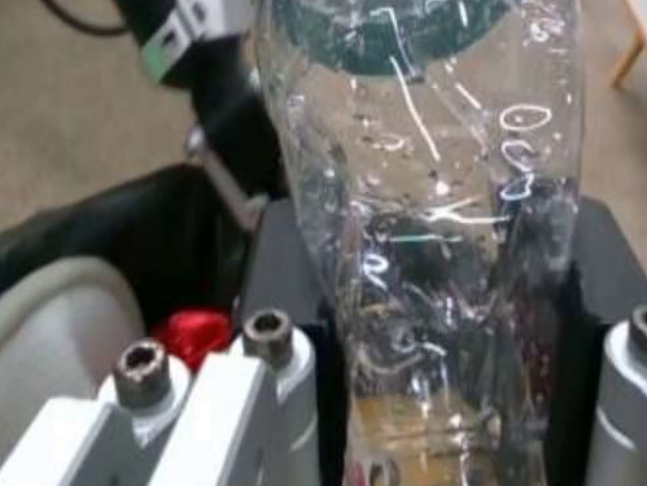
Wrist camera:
- the point at (617,117) distance from viewpoint (cm): 162.0
- the point at (214,115) depth from viewpoint (cm): 25.8
- line length the point at (214,115) to the point at (247,189) (cm): 2.9
- further back: the point at (103,249) or the point at (599,66): point at (599,66)
- Euclidean distance the point at (103,249) to the point at (599,66) (cm): 185.6
- nearer the camera, the point at (156,128) or the point at (632,195): point at (156,128)
- the point at (247,189) camera depth (cm): 27.4
